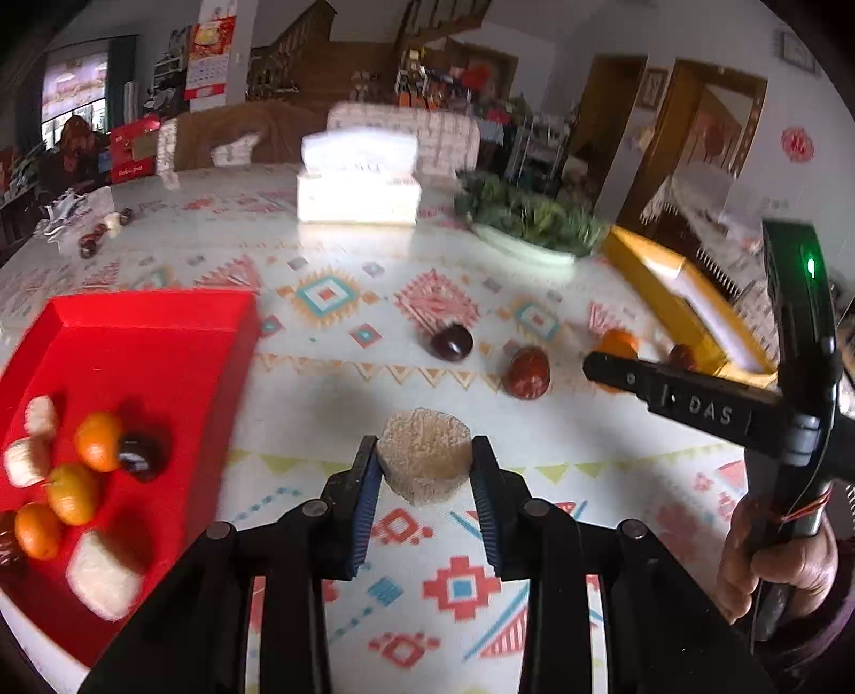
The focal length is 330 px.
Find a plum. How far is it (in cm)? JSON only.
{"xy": [452, 342], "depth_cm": 20.8}
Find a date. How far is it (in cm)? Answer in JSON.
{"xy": [528, 372], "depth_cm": 19.4}
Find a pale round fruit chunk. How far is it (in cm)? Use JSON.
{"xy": [424, 459], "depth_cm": 10.6}
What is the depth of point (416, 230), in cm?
36.1
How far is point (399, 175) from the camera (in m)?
0.334
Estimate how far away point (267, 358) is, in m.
0.195
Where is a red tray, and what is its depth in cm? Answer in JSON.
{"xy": [145, 353], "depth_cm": 16.9}
